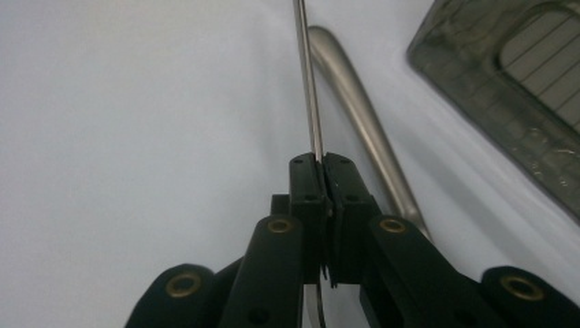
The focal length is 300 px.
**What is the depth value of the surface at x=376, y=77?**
6.0 in.

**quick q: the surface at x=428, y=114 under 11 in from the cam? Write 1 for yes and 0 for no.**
1

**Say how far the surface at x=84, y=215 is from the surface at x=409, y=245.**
5.2 in.

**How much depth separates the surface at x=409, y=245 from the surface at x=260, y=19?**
3.9 in.

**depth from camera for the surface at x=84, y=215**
5.0 in.

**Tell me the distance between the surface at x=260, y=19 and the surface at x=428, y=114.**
4.0 in.

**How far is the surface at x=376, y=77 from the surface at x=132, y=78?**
4.9 in.

